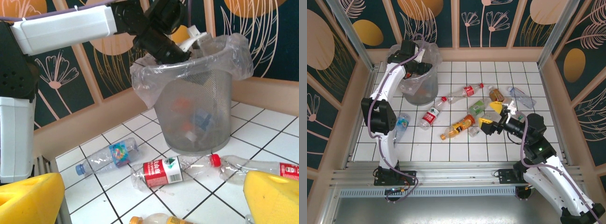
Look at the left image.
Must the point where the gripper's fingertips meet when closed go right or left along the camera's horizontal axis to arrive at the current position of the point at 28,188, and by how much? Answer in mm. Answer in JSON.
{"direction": "left", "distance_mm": 50}

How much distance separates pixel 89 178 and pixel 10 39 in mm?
419

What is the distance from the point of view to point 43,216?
0.077 m

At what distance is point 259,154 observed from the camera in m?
0.483

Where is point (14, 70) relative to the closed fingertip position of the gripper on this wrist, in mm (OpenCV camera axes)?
(-234, -109, 222)

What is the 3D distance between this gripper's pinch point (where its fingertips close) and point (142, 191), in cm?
41.5

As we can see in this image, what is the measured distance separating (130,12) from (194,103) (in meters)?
0.239

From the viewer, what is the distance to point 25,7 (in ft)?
1.971

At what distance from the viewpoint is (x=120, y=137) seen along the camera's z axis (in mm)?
726

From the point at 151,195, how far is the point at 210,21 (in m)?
0.642

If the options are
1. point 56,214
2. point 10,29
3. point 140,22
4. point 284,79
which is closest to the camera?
point 56,214

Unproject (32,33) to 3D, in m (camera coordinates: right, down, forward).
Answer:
(-0.202, -0.140, 0.317)

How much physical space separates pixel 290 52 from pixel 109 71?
0.652 metres

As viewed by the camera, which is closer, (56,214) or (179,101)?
(56,214)

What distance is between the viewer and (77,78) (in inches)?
29.47

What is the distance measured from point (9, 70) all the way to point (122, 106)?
1.939 ft

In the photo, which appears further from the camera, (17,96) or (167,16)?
(167,16)

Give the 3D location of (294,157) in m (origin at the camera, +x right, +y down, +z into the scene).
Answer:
(0.360, 0.108, 0.451)

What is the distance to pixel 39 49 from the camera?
0.331 metres

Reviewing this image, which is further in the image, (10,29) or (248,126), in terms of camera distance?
(248,126)

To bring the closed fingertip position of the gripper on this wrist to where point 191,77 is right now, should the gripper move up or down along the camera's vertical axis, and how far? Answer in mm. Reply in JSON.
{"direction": "up", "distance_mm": 113}

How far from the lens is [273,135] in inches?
20.95

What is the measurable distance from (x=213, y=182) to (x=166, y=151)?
0.184 metres

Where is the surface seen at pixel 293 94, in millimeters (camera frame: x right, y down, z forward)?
(448, -62, 567)

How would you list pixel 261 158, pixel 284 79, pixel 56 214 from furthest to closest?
pixel 284 79, pixel 261 158, pixel 56 214

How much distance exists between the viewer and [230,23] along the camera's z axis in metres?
0.633

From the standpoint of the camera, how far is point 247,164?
0.428 meters
